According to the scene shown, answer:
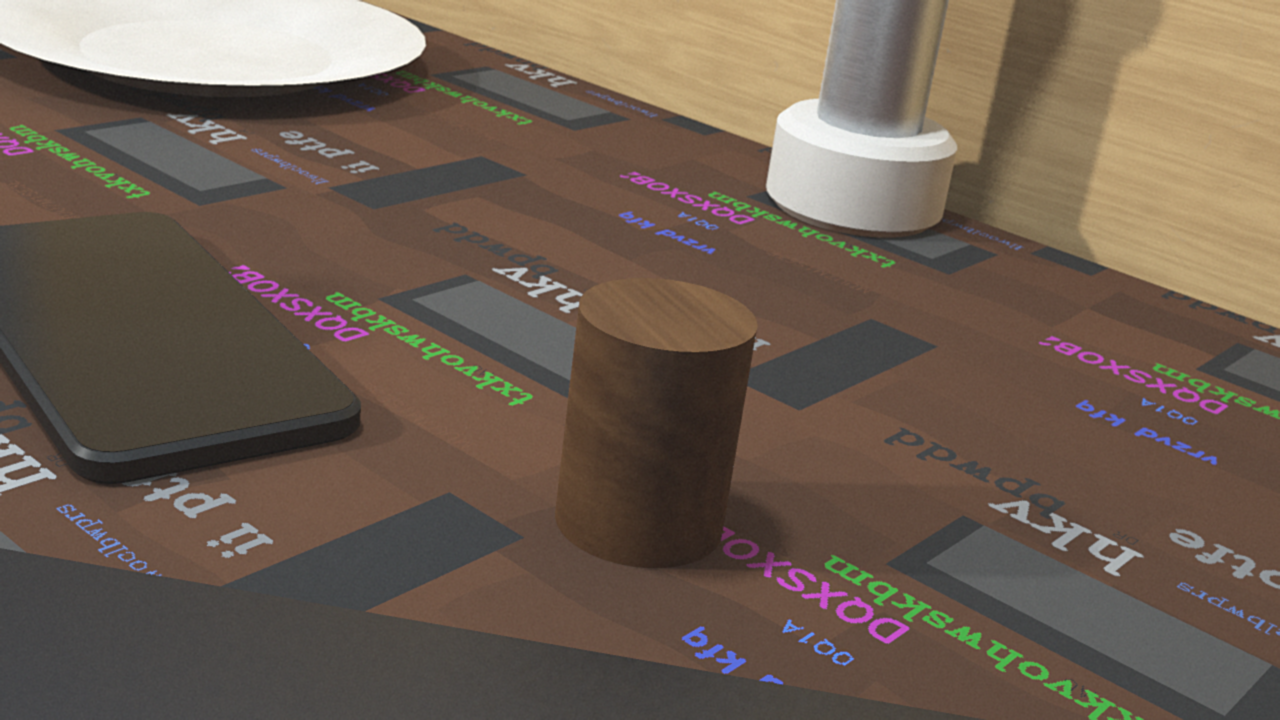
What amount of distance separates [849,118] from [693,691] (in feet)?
1.053

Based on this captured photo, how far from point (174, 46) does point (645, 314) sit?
411 mm

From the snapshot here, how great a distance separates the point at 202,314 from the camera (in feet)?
1.365

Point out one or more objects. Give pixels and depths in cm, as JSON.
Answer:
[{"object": "phone", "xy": [153, 352], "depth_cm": 39.2}, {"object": "plate", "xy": [213, 42], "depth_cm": 68.3}]

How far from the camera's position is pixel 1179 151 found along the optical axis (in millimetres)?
571

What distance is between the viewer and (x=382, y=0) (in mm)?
844

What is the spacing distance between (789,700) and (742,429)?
13.3 cm

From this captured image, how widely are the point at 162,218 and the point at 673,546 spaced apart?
222 mm

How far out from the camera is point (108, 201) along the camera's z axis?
50.5 centimetres

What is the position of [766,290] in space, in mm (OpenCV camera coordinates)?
(42, -23, 505)

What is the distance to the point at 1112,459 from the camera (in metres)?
0.423

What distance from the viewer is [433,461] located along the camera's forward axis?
0.376 metres

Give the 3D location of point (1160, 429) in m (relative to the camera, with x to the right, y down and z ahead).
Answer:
(0.151, 0.020, 0.444)

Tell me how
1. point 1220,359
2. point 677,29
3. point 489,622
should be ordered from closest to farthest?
point 489,622, point 1220,359, point 677,29

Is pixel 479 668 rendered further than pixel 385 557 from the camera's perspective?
No

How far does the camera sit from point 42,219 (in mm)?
484

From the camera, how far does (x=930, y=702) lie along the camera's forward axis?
0.311 m

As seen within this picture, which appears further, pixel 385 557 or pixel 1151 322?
pixel 1151 322
